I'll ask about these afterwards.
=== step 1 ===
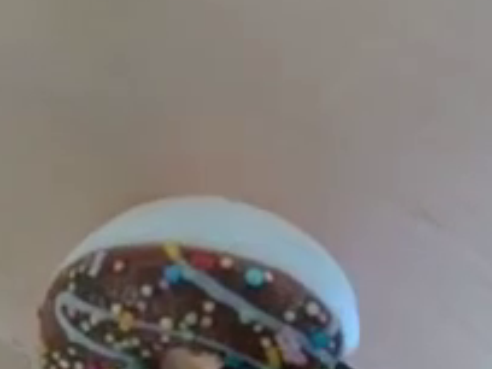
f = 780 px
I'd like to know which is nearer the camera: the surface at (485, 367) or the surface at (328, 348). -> the surface at (328, 348)
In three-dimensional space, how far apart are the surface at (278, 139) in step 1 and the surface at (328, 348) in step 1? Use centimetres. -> 3.4cm
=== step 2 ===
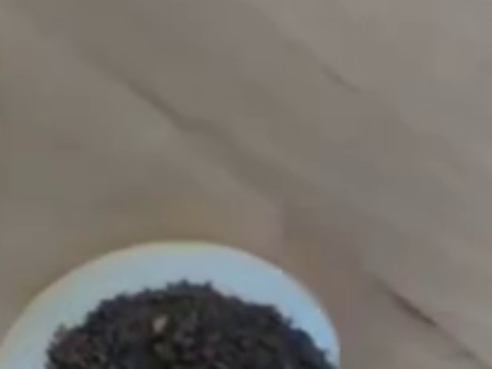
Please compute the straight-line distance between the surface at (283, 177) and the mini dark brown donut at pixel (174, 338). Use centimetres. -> 2.8cm
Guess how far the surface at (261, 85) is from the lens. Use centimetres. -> 10.3cm
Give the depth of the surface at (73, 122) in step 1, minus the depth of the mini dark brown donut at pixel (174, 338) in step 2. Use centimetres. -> 2.4cm
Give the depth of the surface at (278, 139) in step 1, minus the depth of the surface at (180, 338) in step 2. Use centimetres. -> 2.9cm
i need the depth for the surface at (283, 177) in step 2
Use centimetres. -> 10.6cm
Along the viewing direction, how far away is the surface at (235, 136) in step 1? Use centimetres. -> 11.8cm
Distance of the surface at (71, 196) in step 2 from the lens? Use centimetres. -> 10.2cm
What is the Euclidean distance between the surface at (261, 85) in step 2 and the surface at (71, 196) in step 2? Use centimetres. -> 2.9cm
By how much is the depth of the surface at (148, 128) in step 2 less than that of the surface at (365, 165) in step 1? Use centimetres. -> 2.0cm
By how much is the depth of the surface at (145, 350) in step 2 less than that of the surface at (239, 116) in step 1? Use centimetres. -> 2.6cm
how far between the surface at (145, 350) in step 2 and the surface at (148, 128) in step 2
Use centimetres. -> 2.9cm
